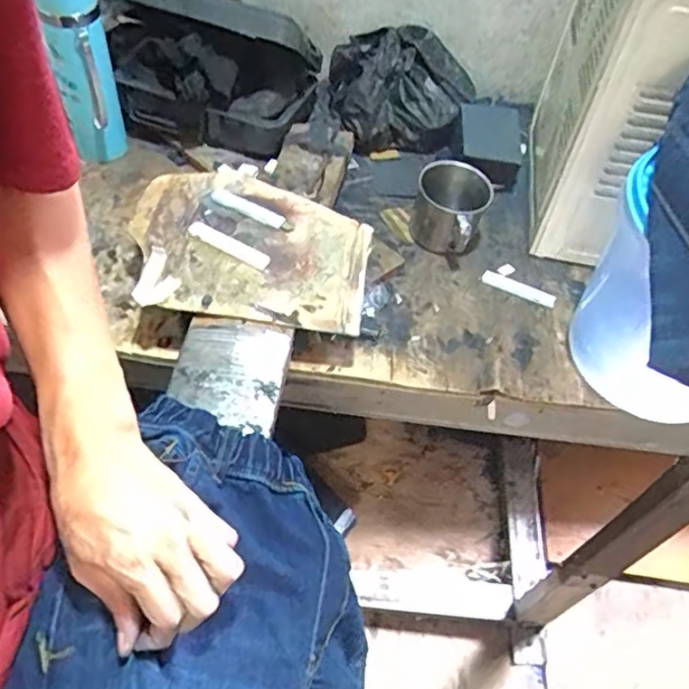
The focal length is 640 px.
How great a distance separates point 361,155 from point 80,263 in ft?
1.628

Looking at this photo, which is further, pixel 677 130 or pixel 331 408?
pixel 331 408

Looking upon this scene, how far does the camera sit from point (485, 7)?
90.2cm

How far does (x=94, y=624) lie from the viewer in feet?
1.354

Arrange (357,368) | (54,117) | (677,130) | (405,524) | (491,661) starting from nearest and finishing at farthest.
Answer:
1. (54,117)
2. (677,130)
3. (357,368)
4. (491,661)
5. (405,524)

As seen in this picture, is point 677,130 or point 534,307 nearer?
point 677,130

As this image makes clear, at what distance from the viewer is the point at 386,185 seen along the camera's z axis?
820mm

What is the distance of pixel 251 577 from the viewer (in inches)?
17.60

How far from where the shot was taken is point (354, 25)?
957 millimetres

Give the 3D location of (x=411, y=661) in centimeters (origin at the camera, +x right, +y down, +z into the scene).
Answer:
(13.3, 62.8, 125.4)

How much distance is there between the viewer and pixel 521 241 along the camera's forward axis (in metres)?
0.770

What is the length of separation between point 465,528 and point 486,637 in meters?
0.221

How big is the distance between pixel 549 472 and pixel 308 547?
1063 millimetres

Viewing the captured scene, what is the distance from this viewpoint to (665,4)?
0.555m

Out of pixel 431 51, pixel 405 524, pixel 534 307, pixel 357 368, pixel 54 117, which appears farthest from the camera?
pixel 405 524

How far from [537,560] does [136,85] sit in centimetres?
116.3

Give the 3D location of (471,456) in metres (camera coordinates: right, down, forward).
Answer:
(0.289, 0.254, 1.446)

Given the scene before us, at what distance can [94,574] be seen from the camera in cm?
40.1

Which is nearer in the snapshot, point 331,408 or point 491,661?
point 331,408

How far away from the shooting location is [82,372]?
16.43 inches

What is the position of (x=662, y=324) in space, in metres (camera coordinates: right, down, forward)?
(0.228, -0.014, 0.458)

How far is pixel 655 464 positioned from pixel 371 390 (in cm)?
88.7

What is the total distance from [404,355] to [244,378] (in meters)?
0.179
